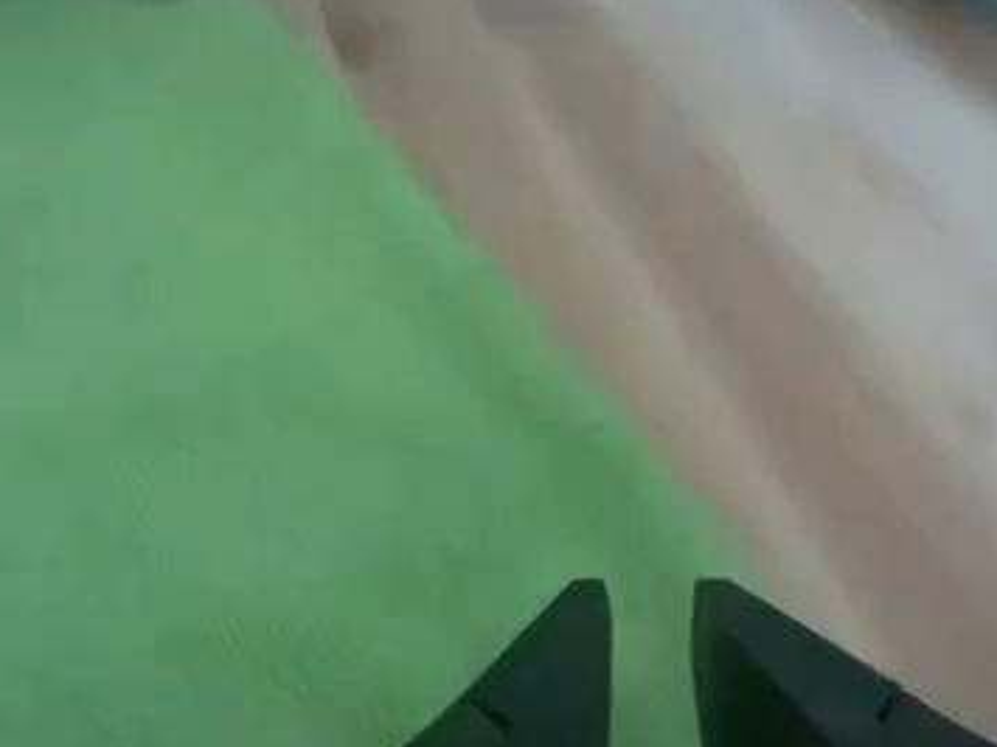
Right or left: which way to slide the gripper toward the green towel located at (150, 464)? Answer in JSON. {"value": "left"}
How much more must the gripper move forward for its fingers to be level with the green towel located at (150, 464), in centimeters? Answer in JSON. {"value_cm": 4.4}
